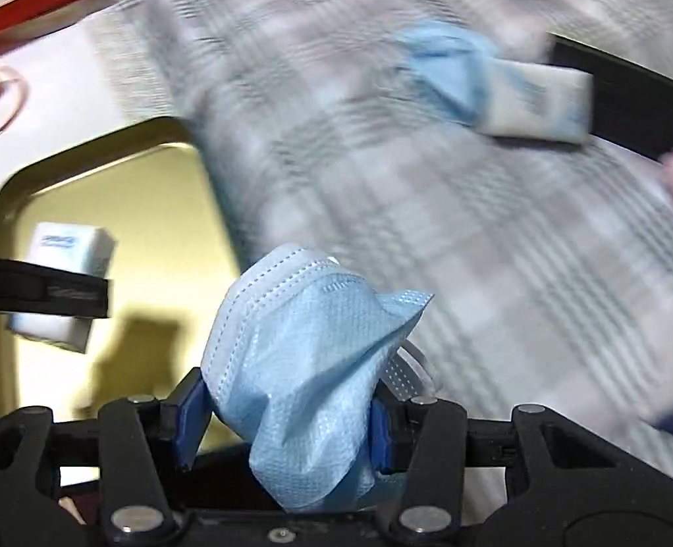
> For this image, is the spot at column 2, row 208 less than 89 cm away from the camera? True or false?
True
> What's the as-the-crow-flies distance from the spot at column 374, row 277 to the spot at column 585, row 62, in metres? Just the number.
0.226
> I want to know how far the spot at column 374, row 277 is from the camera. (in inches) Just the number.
10.8
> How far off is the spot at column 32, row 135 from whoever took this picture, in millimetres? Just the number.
457
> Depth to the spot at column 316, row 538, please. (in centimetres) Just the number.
5.5
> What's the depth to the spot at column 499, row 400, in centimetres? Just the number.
23.4
